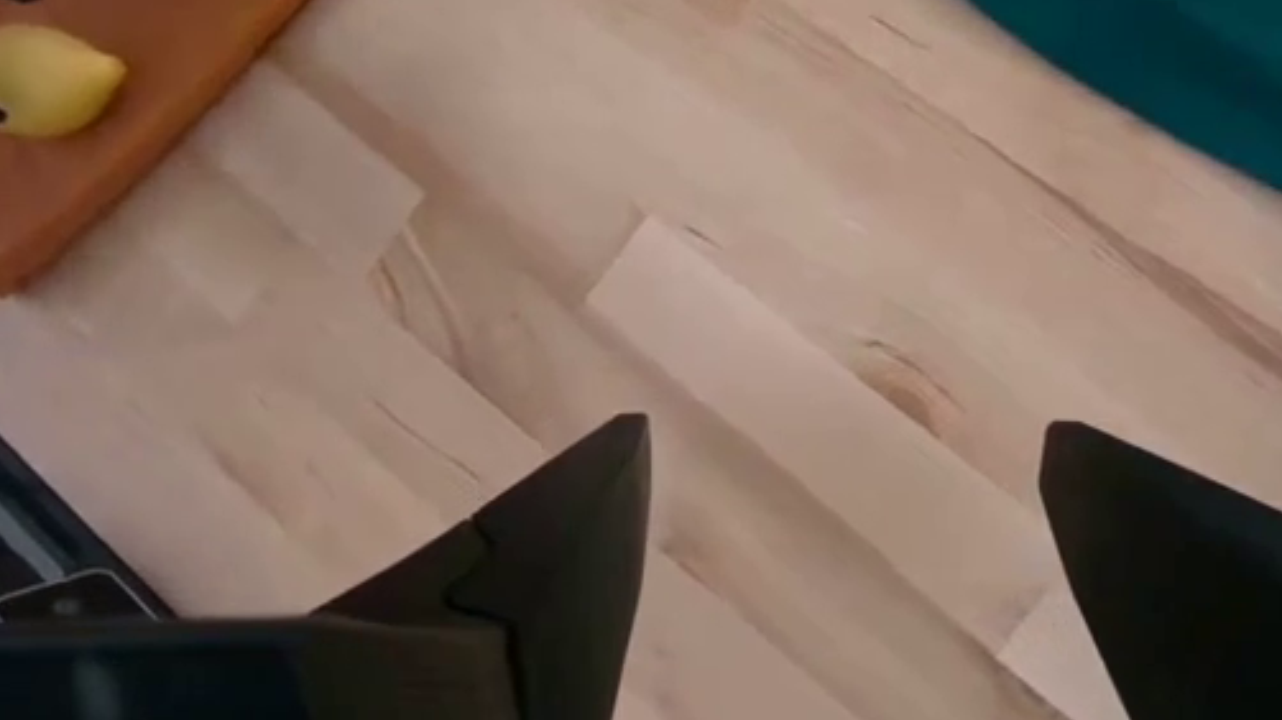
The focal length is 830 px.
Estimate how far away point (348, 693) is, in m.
0.040
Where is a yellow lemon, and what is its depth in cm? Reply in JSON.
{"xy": [26, 65], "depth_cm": 31.8}
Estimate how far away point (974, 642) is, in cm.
27.8
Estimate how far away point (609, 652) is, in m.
0.086
